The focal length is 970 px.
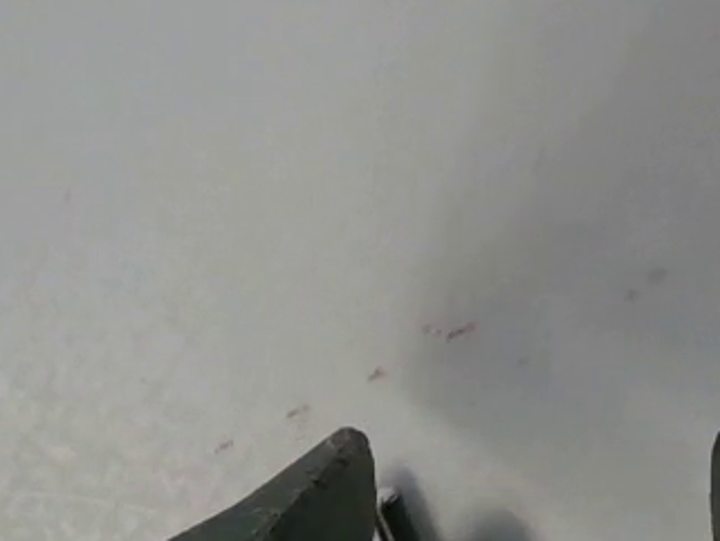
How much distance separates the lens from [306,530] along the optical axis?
0.362ft

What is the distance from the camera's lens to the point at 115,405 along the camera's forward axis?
177 mm

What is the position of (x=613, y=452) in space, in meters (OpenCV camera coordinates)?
(0.042, 0.030, 0.155)

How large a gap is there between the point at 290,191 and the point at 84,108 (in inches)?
1.43

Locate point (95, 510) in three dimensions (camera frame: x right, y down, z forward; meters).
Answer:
(-0.046, 0.043, 0.182)

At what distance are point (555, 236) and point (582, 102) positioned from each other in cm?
2.1

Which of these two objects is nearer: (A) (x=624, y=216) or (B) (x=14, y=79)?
(A) (x=624, y=216)

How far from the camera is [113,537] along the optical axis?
182mm

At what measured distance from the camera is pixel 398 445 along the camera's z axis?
165 millimetres

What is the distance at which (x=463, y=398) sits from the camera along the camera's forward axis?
16.1 cm

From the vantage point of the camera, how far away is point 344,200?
0.16 m

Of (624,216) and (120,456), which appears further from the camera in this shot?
(120,456)

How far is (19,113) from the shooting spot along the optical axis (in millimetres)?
172

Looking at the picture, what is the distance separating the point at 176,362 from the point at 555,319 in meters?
0.07

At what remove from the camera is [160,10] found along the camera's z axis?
0.16m

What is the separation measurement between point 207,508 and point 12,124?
72mm

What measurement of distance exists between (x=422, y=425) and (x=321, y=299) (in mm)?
27

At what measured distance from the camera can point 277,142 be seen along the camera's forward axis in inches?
6.36

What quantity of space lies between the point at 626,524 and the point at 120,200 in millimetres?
100

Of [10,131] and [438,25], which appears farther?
[10,131]

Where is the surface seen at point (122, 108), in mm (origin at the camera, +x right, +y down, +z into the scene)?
(-37, -26, 167)
